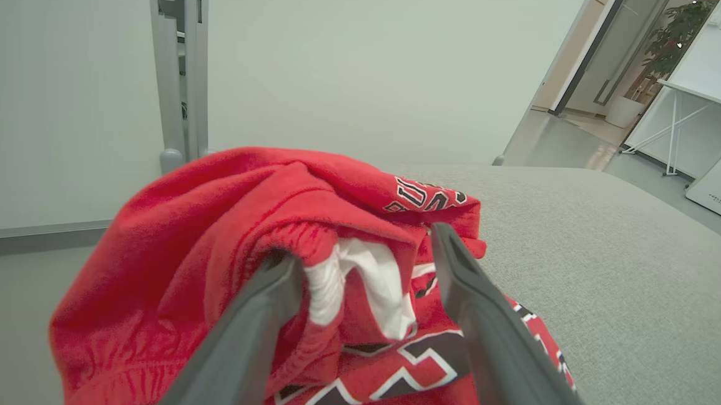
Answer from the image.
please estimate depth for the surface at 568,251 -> 37.1 cm.
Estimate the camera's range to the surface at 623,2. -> 294.1 cm.
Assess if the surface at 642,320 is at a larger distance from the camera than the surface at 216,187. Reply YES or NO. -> YES.
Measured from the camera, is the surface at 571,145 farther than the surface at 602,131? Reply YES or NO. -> NO.
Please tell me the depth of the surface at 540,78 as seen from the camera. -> 92.3 cm.
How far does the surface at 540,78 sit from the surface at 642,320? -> 83.6 cm.
